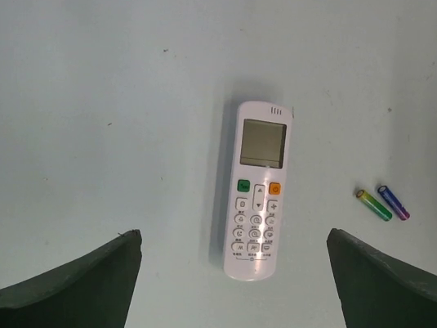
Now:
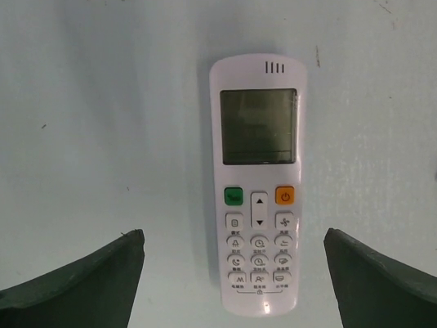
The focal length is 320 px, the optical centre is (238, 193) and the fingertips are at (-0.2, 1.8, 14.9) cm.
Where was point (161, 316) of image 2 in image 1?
[165, 288]
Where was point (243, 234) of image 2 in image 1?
[246, 213]
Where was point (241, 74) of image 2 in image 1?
[257, 111]
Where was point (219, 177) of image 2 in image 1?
[236, 171]
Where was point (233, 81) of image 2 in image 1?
[252, 114]
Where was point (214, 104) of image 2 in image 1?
[239, 125]
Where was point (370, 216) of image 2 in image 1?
[316, 215]
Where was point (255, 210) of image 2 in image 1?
[256, 196]
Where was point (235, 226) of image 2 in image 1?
[242, 206]
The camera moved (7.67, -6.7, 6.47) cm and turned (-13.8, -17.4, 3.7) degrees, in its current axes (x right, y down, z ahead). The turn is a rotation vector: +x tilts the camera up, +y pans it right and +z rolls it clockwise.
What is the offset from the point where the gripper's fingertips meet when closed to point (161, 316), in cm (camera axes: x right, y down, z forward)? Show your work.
Same point in image 1: (165, 288)
Lens distortion: small
Without the rotation = (165, 288) rotated by (13.8, 17.4, -3.7) degrees = (268, 208)
Parallax in y = 208 - 316 = -108 px
Pixels from centre = 208 - 193 = 15 px
Depth = (focal length · move down - pixels from centre · move ahead) / parallax = (320 · (-6.7) - 15 · 6.47) / (-108) = (-2144 - 97.05) / (-108) = -2241.05 / (-108) = 20.8 cm
Right of the camera = (x - centre x) · depth / focal length = (161 - 238) · 20.8 / 320 = -5.0 cm
Down from the camera = (y - centre y) · depth / focal length = (316 - 193) · 20.8 / 320 = 8.0 cm
Offset = (right, down, depth) - fingertips = (-5.0, 8.0, 20.8) - (-0.2, 1.8, 14.9) = (-4.8, 6.2, 5.9) cm
Between the fingers? no
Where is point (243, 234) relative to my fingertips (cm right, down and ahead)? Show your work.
Same point in image 1: (246, 213)
Lens distortion: small
Without the rotation = (246, 213) rotated by (13.8, 17.4, -3.7) degrees = (347, 130)
Parallax in x = 347 - 243 = 104 px
Pixels from centre = 347 - 238 = 109 px
Depth = (focal length · move right - pixels from centre · move ahead) / parallax = (320 · 7.67 - 109 · 6.47) / 104 = (2454.4 - 705.23) / 104 = 1749.17 / 104 = 16.8 cm
Right of the camera = (x - centre x) · depth / focal length = (243 - 238) · 16.8 / 320 = 0.3 cm
Down from the camera = (y - centre y) · depth / focal length = (234 - 193) · 16.8 / 320 = 2.2 cm
Offset = (right, down, depth) - fingertips = (0.3, 2.2, 16.8) - (-0.2, 1.8, 14.9) = (0.5, 0.4, 1.9) cm
Between the fingers? maybe
